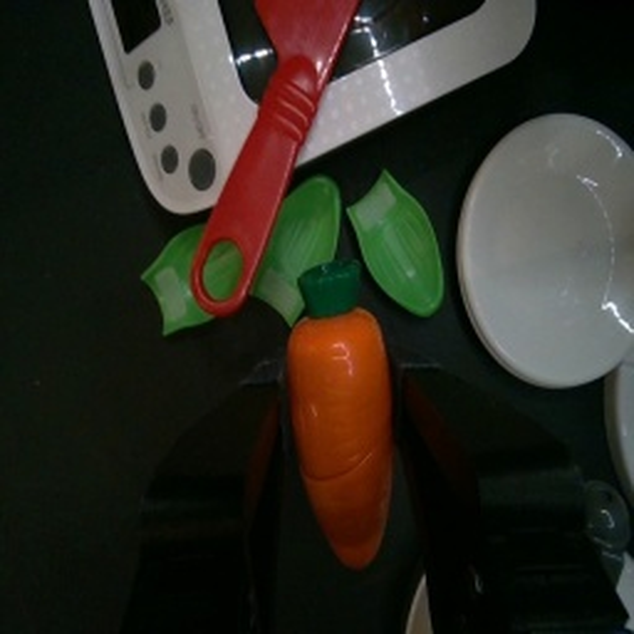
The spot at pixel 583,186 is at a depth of 18.4 cm.
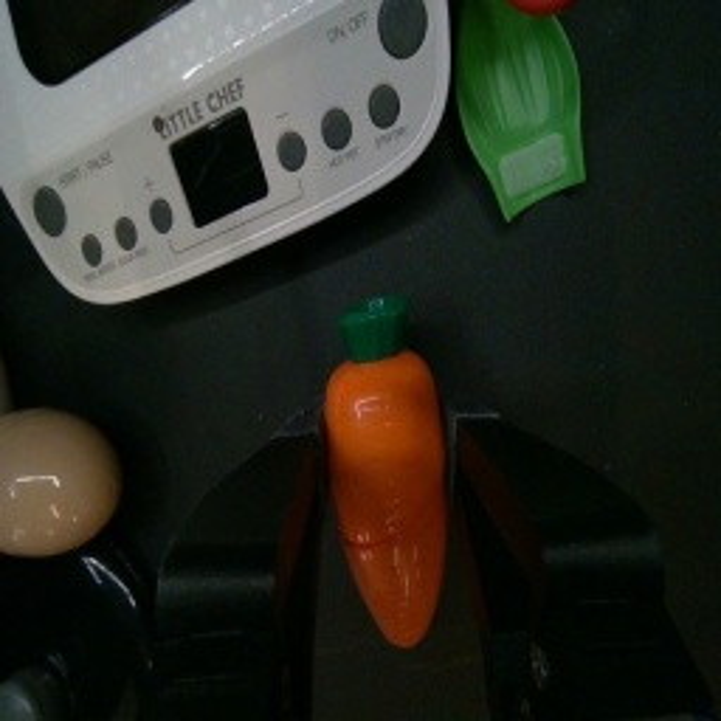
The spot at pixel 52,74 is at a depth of 12.7 cm.
